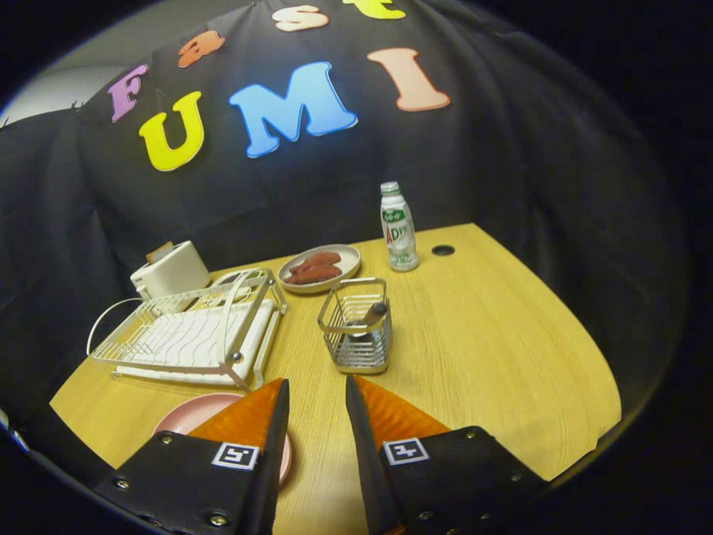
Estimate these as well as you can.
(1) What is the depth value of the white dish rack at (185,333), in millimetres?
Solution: 429 millimetres
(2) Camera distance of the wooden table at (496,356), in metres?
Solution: 0.269 metres
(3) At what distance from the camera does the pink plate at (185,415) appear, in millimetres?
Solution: 219 millimetres
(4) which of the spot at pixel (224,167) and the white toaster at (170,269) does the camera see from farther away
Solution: the spot at pixel (224,167)
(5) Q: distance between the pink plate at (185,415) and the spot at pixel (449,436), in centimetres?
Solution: 33.1 centimetres
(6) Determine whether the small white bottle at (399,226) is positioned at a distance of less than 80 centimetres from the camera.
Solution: yes
